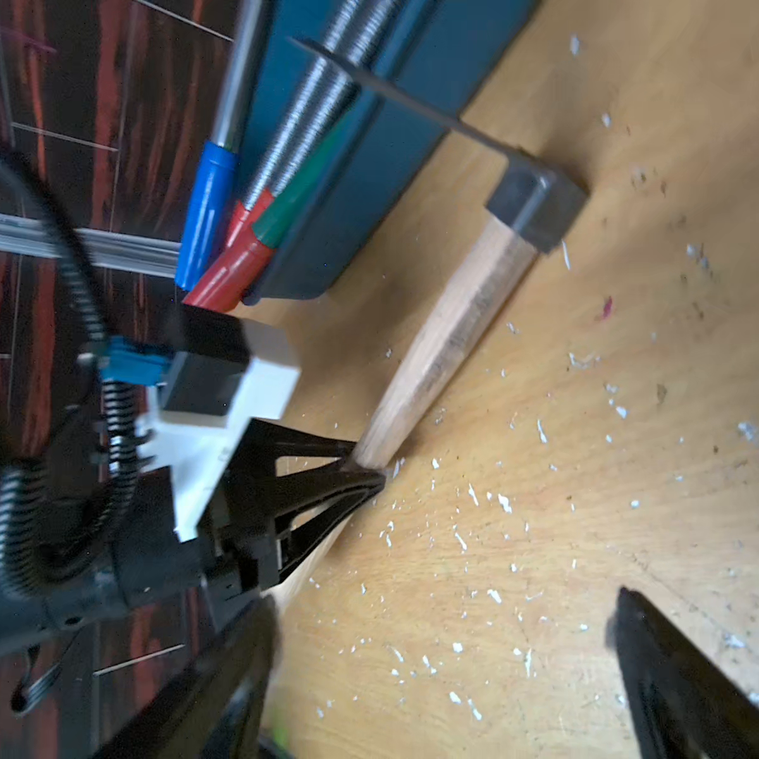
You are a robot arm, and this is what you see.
Operator: How far up or down in the gripper frame must the TCP shift to be aligned with the teal storage box at (x=411, y=131)? A rough figure will do.
Robot: Up 10 cm.
Operator: Would a 30 cm advance of the TCP along its approach vector fall short of the teal storage box at (x=411, y=131)?
Robot: No.
